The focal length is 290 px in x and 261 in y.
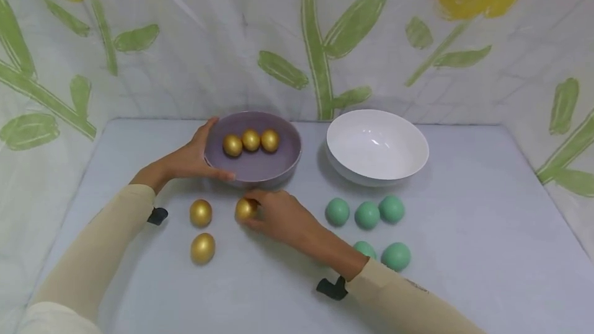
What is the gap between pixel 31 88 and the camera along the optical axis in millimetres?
442

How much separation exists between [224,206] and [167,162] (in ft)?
0.496

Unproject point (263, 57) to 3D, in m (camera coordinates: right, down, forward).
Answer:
(-0.065, -0.234, 0.571)

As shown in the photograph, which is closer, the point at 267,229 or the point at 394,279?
the point at 394,279

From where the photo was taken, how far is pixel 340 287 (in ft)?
1.482

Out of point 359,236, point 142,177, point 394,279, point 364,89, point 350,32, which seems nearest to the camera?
point 394,279

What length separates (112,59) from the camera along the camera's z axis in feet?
1.729

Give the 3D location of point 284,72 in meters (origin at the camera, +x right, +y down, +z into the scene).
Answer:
(-0.027, -0.212, 0.605)

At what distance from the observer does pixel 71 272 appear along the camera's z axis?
337 millimetres

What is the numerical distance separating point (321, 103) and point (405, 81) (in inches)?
6.93

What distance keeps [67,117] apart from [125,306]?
410 millimetres

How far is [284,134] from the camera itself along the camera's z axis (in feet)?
2.161

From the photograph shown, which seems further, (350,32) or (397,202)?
(397,202)

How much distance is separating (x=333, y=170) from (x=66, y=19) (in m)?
0.572

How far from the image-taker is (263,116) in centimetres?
64.4

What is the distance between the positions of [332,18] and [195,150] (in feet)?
1.131

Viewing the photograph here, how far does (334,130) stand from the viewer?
2.060 feet

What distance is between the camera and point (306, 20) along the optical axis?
1.658 ft

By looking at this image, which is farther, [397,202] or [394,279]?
[397,202]

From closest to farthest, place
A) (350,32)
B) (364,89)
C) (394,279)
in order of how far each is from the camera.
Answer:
(394,279)
(350,32)
(364,89)

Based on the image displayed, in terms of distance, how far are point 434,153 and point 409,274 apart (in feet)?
1.037

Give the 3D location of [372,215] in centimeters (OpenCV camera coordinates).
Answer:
(14.2, 10.2, 57.7)

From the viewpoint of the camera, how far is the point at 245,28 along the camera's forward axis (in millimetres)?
517
